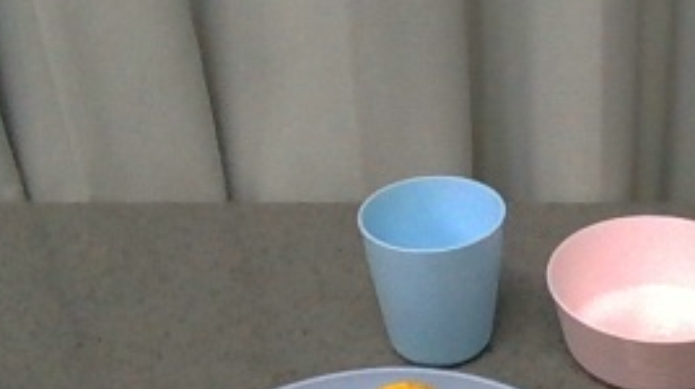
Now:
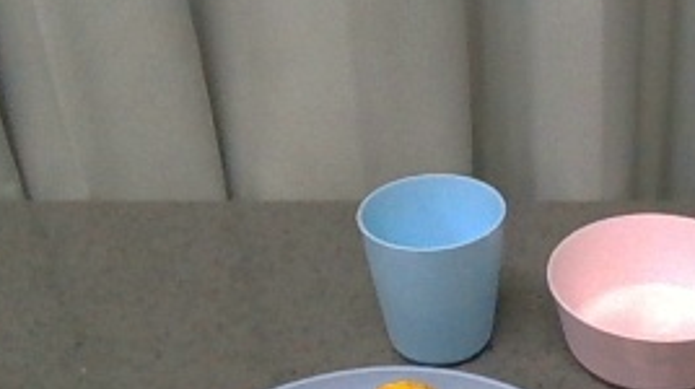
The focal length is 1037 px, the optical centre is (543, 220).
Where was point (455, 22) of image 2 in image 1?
[455, 24]
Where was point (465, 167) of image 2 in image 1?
[464, 169]
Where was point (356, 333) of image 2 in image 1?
[356, 334]
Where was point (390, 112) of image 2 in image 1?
[390, 114]
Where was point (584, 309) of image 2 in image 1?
[584, 311]
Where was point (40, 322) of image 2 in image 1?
[40, 323]
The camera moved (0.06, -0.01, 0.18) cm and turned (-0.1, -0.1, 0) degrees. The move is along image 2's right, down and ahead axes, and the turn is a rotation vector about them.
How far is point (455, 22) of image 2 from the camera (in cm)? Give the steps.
In image 1: (455, 24)
Lens distortion: small
Without the rotation = (455, 24) rotated by (0.1, 0.1, 0) degrees = (457, 22)
Parallax in x = 457 − 455 = 2 px, too small to triangulate
Depth by eye ≈ 66.8 cm
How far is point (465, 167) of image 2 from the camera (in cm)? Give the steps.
In image 1: (464, 169)
Lens distortion: small
Without the rotation = (464, 169) rotated by (0.1, 0.1, 0) degrees = (466, 167)
Parallax in x = 466 − 465 = 1 px, too small to triangulate
Depth by eye ≈ 72.0 cm
